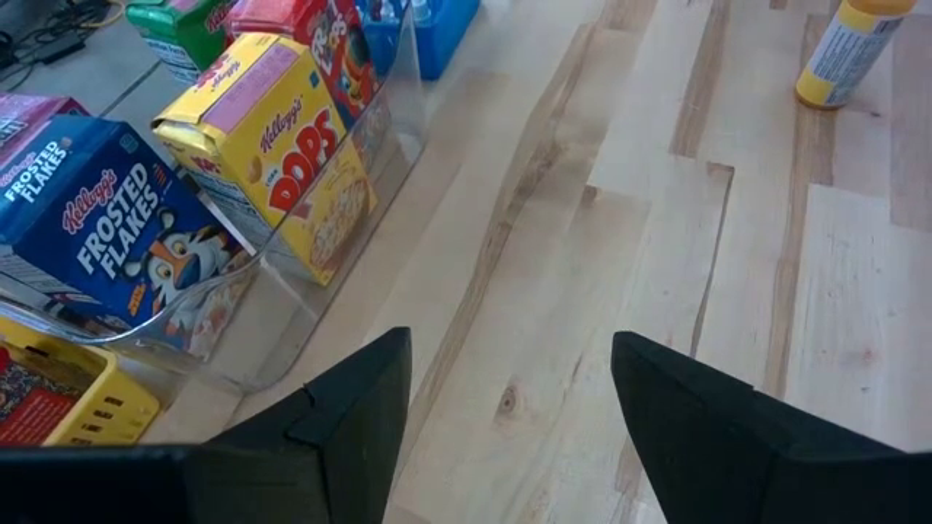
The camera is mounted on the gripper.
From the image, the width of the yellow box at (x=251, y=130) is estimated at 3.0 inches.
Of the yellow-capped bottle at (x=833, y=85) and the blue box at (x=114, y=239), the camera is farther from the yellow-capped bottle.
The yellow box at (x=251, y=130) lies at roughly 8.2 inches from the camera.
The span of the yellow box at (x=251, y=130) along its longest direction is 4.8 inches.
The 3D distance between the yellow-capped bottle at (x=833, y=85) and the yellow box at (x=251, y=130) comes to 14.1 inches.
